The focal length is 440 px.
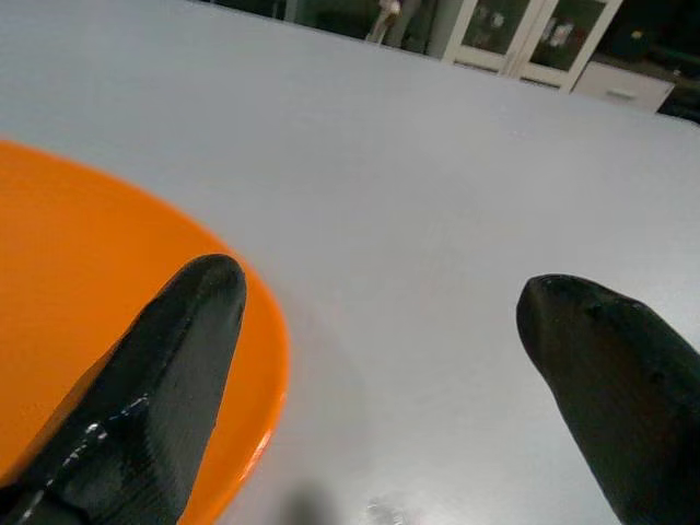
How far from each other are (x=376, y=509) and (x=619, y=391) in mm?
89

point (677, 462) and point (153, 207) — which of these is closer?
point (677, 462)

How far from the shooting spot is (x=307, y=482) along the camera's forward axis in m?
0.133

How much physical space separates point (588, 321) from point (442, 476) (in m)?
0.090

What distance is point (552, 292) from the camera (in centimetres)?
9.1

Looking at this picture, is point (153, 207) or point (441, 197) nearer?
point (153, 207)

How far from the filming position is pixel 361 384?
0.165 m

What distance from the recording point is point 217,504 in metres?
0.118

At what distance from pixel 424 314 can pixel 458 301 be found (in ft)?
0.075

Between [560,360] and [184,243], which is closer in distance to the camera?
[560,360]

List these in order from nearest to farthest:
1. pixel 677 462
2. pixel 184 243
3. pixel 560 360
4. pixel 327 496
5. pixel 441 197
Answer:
pixel 677 462 → pixel 560 360 → pixel 327 496 → pixel 184 243 → pixel 441 197

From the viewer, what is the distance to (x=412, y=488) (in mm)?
140

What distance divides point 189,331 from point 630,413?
0.070 meters

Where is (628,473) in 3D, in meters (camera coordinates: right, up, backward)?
(0.044, -0.034, -0.070)

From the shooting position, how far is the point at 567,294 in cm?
8.7

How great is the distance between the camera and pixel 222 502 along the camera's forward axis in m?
0.119

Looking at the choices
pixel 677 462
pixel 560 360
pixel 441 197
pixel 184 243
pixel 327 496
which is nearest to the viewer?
pixel 677 462

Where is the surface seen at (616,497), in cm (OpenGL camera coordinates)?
(4.4, -3.9, -7.3)

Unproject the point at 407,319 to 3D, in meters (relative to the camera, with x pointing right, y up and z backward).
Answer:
(0.026, -0.026, -0.197)

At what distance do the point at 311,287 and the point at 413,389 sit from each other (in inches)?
2.49

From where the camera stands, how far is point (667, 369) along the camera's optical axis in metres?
0.064

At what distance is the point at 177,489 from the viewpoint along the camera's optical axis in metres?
0.068

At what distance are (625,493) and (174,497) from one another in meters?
0.071
